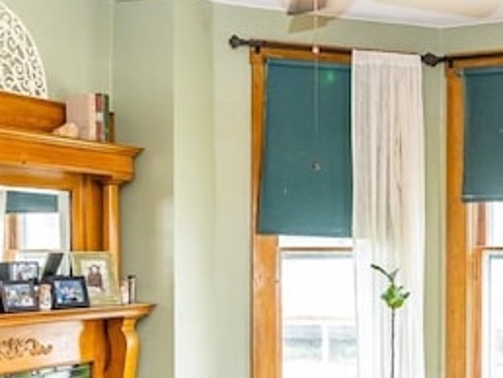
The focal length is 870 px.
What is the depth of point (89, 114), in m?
4.06
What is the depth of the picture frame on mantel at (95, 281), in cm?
410.2
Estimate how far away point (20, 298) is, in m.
3.65
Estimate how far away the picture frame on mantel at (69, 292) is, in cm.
389.3
